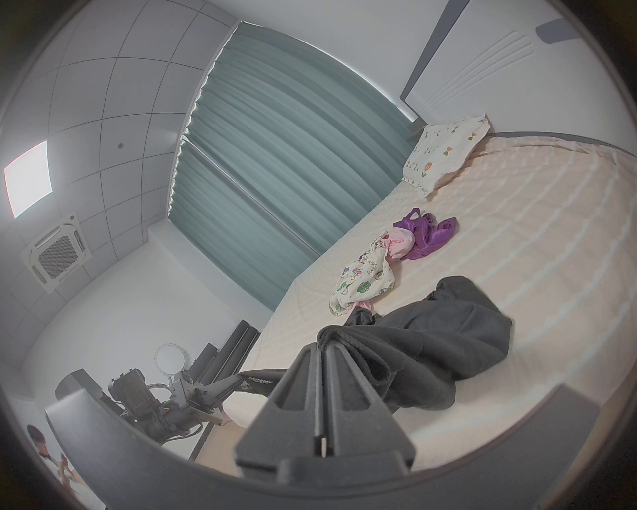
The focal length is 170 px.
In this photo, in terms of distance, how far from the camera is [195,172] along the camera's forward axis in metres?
1.959

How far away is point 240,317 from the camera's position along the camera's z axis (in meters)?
2.667

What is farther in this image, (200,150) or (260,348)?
(200,150)

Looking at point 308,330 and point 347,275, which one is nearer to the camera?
point 347,275

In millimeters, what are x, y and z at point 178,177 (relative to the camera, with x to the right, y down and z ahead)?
(-2183, -1220, 2078)

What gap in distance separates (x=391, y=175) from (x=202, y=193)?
2.462 metres

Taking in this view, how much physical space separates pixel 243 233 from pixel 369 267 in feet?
7.073

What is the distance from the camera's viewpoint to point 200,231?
2.526m

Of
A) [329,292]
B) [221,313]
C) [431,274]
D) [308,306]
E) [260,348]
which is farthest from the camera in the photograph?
[221,313]

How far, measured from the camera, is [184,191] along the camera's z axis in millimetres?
2186

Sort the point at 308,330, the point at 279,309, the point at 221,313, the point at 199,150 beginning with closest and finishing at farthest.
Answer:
1. the point at 308,330
2. the point at 279,309
3. the point at 199,150
4. the point at 221,313

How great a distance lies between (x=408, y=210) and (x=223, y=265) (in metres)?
2.955

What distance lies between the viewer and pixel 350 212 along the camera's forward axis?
5.788ft

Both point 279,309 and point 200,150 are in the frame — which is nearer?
point 279,309

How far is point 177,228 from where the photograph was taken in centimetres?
265.9

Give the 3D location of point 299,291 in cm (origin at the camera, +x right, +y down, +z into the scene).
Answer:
(-16.0, 30.1, 141.5)

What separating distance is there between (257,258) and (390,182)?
79.04 inches

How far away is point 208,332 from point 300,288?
199.3 centimetres

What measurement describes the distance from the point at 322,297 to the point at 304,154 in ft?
4.606

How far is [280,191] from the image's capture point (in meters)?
1.840

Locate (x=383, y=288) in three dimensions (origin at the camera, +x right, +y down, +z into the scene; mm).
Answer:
(192, 97, 483)

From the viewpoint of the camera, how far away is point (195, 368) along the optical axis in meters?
1.768

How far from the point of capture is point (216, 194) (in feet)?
6.793
